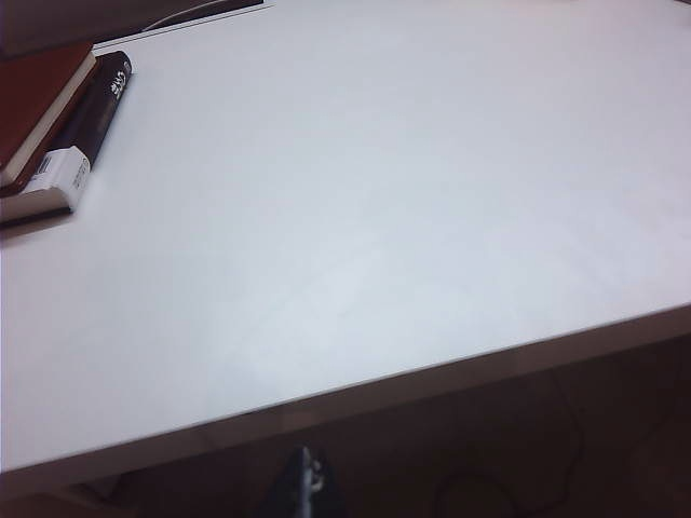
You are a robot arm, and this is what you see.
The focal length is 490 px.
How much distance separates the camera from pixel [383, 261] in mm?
Around 269 mm.
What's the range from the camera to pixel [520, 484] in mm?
Around 869 mm.
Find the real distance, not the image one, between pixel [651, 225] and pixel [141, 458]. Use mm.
Around 274 mm.
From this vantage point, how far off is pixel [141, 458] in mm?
Around 222 mm.
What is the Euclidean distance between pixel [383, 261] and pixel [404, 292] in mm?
Around 26 mm.
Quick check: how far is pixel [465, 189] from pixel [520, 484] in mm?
Around 755 mm.
